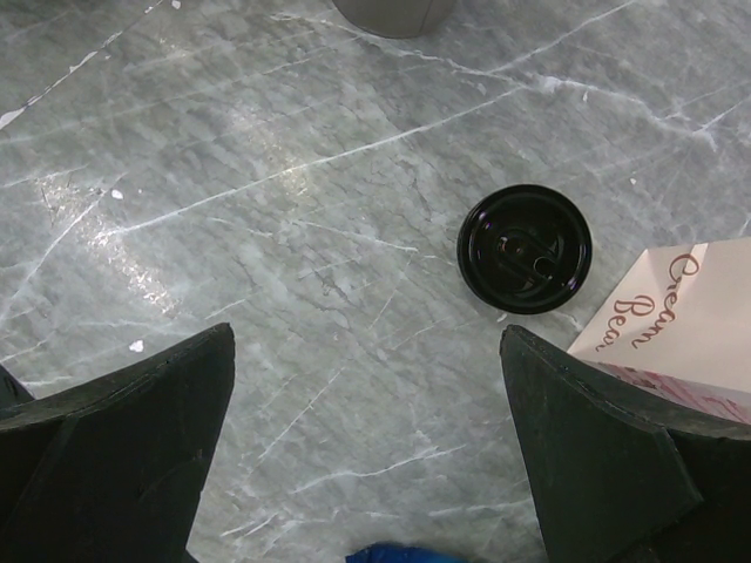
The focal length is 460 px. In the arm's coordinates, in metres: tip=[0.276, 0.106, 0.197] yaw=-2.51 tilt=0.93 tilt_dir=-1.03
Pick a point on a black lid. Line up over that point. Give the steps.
Black lid: pixel (525, 239)
Going straight down, the gripper lands at: (349, 315)
Gap right in the picture ≈ 0.126 m
Gap up in the picture ≈ 0.055 m
Picture right, in the arm's axes = (cos(yaw), sin(yaw)) = (cos(-2.51), sin(-2.51)) = (-0.807, -0.590)
Picture up, in the arm's axes = (-sin(yaw), cos(yaw)) = (0.590, -0.807)
Move = gap right * picture right + gap up * picture up = 0.126 * (-0.807, -0.590) + 0.055 * (0.590, -0.807) = (-0.069, -0.119) m
New position = tip + move = (0.276, 0.106) + (-0.069, -0.119) = (0.207, -0.013) m
Distance to move = sqrt((-0.069)^2 + (-0.119)^2) = 0.138 m
Lined up to begin with (within 0.02 m)? 0.138 >= 0.02, so no
